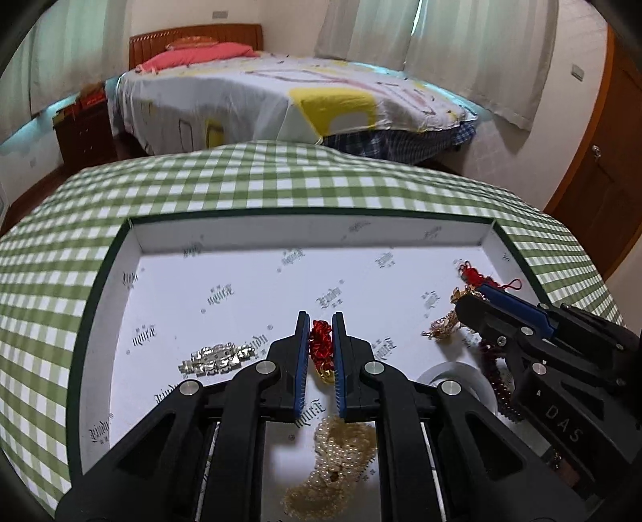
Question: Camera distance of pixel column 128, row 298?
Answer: I'd say 132 mm.

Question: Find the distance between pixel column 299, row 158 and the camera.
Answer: The camera is 311 mm from pixel column 299, row 158.

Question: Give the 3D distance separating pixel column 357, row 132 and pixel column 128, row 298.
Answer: 463 mm

